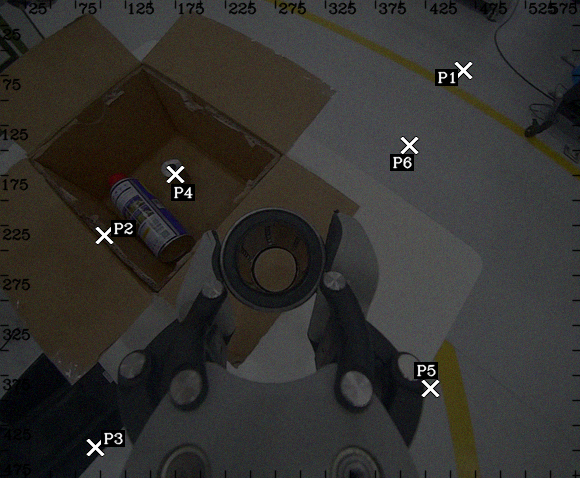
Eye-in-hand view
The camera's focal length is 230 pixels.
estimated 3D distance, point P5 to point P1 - 1994 mm
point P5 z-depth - 925 mm
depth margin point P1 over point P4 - 1086 mm
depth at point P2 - 271 mm
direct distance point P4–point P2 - 173 mm
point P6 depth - 1282 mm
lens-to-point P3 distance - 526 mm
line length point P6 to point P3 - 1773 mm
